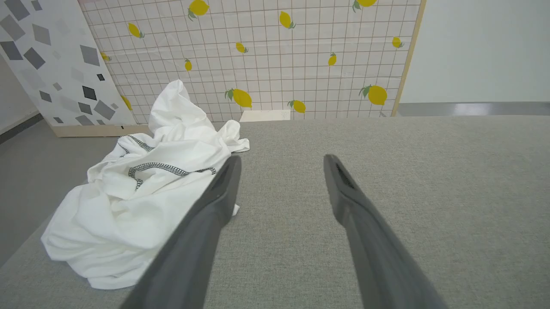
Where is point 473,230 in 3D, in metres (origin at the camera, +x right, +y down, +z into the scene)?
(0.208, 0.089, 0.209)

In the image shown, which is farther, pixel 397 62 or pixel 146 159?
pixel 397 62

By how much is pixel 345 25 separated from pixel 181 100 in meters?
0.671

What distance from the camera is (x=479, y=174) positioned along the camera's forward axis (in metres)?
0.268

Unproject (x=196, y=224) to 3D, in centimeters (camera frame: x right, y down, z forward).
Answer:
(-2.5, 2.6, 6.8)

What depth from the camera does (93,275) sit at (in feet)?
0.643

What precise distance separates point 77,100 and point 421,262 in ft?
4.609

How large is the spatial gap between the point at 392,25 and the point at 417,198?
0.733m

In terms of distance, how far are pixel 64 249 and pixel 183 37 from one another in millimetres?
812

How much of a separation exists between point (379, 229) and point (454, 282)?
191 millimetres

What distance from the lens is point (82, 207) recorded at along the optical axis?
206 millimetres

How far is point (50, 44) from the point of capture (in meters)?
0.839

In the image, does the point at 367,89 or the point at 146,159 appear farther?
the point at 367,89

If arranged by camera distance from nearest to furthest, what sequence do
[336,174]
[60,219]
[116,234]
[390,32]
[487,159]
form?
[336,174] → [116,234] → [60,219] → [487,159] → [390,32]

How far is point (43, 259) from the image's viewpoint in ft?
0.744

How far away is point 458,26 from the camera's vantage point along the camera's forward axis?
861mm

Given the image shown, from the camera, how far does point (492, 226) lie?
0.688 ft

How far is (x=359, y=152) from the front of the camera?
32.4cm

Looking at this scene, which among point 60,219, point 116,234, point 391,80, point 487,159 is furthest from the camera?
point 391,80

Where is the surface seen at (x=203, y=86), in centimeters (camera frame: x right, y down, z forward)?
(-30.9, -26.0, 91.7)

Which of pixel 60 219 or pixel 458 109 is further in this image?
pixel 458 109

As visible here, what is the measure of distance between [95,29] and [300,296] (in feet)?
3.696

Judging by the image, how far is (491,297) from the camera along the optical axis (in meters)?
0.163
